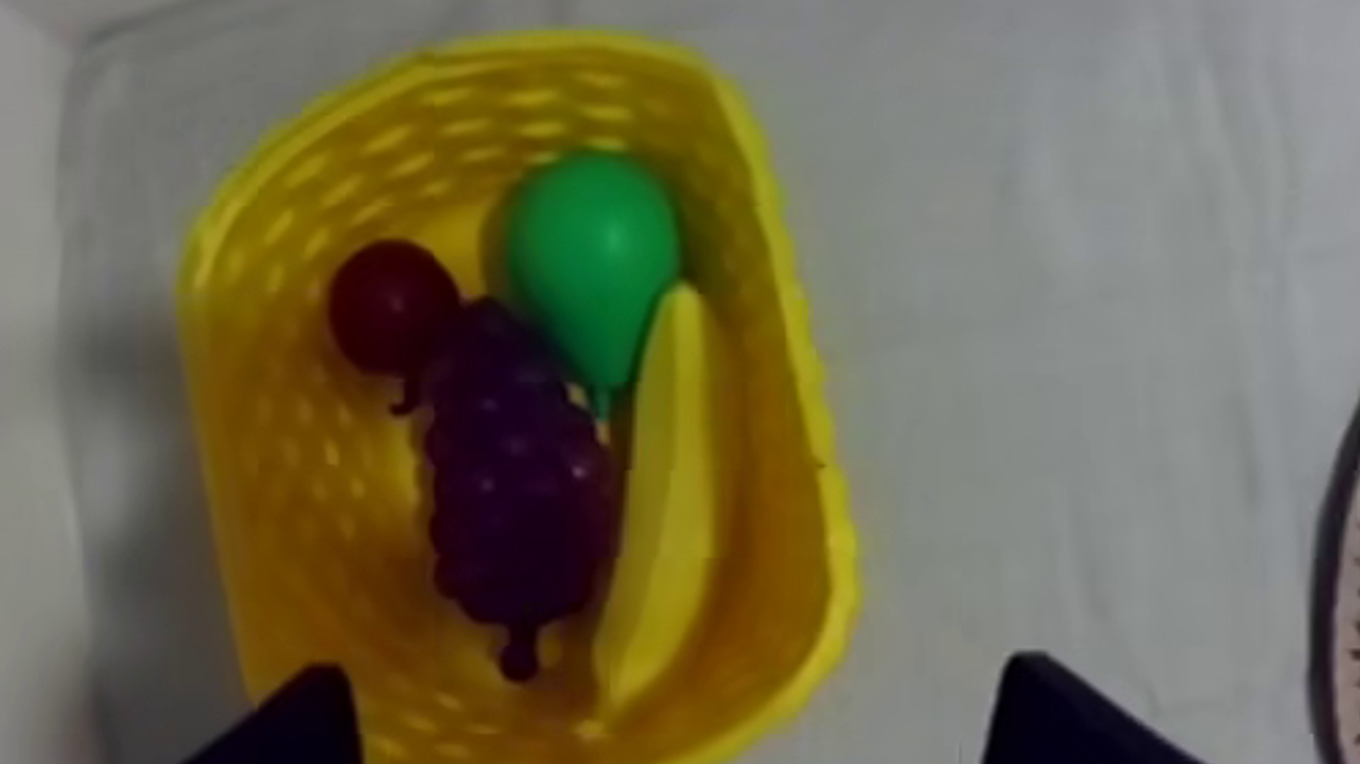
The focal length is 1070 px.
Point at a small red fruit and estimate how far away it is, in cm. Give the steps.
Pixel: (394, 298)
Endpoints: (344, 355), (437, 261)
Size in pixels = √((437 − 344)² + (355 − 261)²) = 132 px
Real size ≈ 4.8 cm
Depth = focal length × real size ÷ size in pixels = 1070 × 4.8 ÷ 132 = 38.9 cm
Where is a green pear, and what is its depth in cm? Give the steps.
Pixel: (592, 254)
Endpoints: (502, 232), (659, 306)
Size in pixels = √((659 − 502)² + (306 − 232)²) = 174 px
Real size ≈ 6.0 cm
Depth = focal length × real size ÷ size in pixels = 1070 × 6.0 ÷ 174 = 36.9 cm
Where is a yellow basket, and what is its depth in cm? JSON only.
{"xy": [281, 267], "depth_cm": 35.0}
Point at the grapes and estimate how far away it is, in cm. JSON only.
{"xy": [512, 487], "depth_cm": 33.6}
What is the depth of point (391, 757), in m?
0.305
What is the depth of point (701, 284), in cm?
35.7
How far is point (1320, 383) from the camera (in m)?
0.372
